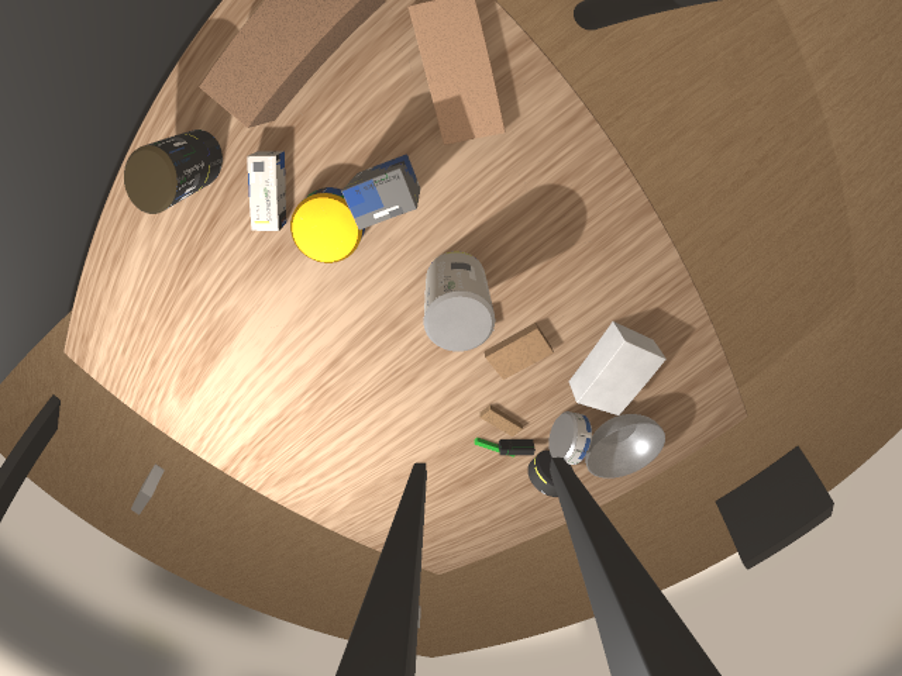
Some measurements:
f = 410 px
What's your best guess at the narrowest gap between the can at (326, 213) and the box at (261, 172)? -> about 15 mm
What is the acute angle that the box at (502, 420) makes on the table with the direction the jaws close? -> about 42°
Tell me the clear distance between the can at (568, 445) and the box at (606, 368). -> about 33 mm
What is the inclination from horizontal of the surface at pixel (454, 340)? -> about 0°
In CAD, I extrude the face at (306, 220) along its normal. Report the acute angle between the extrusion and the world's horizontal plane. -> about 90°
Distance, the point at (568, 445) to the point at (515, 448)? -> about 105 mm
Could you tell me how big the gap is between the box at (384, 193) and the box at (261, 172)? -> about 87 mm
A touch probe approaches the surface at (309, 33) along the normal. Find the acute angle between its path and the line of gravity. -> about 0°
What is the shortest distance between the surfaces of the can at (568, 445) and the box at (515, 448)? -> about 26 mm
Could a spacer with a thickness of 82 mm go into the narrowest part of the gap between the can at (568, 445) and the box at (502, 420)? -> no
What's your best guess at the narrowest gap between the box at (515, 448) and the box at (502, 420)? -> about 19 mm
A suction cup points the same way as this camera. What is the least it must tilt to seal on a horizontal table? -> about 35°
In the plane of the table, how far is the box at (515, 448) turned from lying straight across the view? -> about 4°
